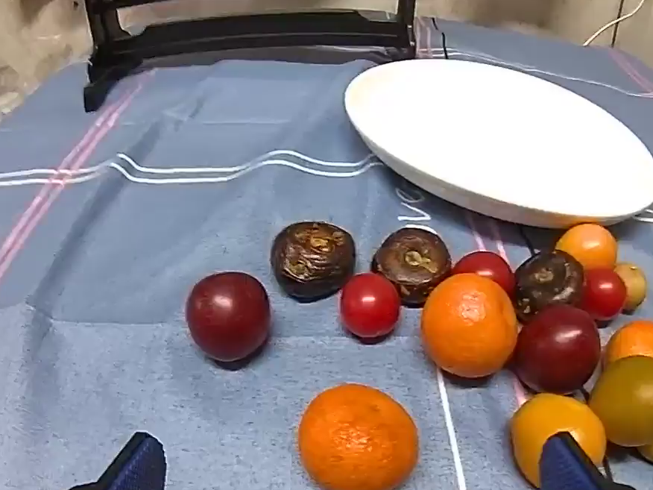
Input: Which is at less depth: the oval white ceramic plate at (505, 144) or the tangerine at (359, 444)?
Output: The tangerine
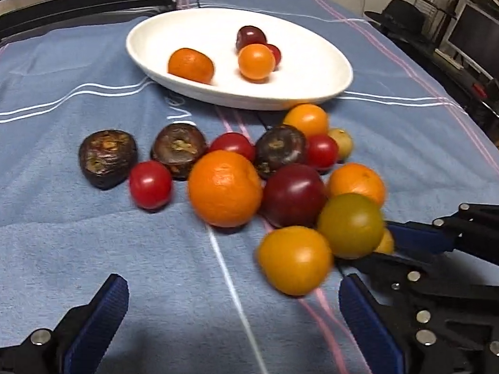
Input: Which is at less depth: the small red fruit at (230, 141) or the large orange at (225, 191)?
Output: The large orange
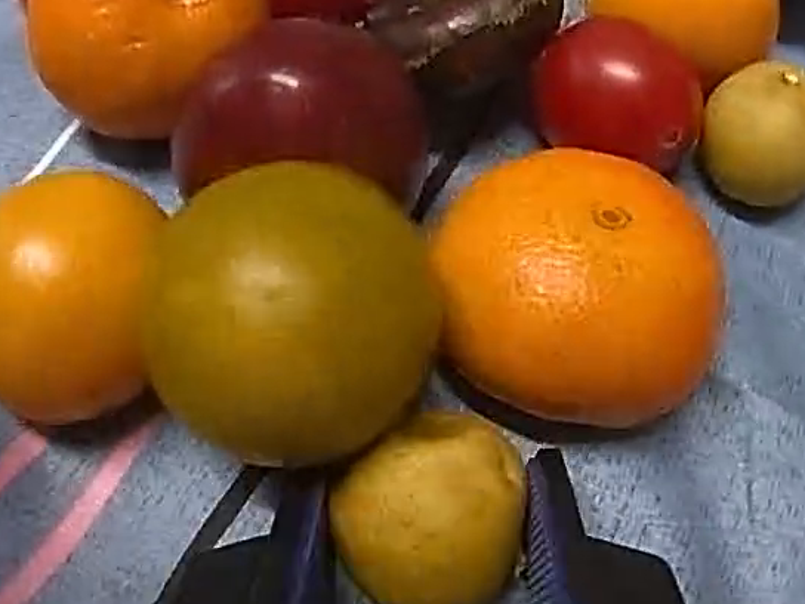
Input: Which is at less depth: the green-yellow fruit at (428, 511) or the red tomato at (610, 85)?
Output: The green-yellow fruit
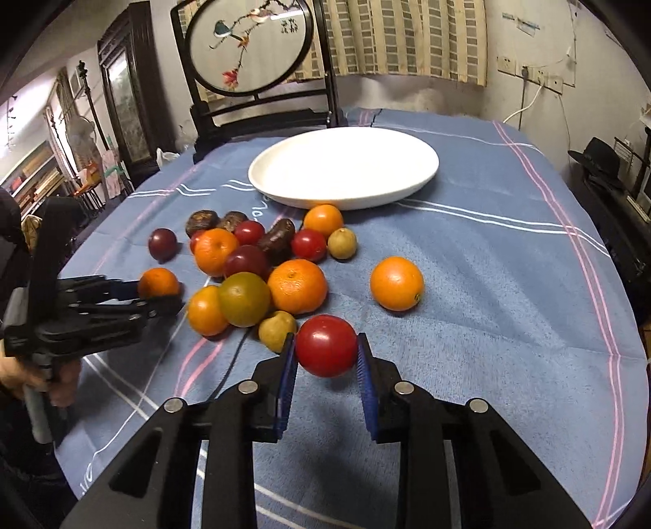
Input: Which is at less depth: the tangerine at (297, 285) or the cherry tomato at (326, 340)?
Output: The cherry tomato
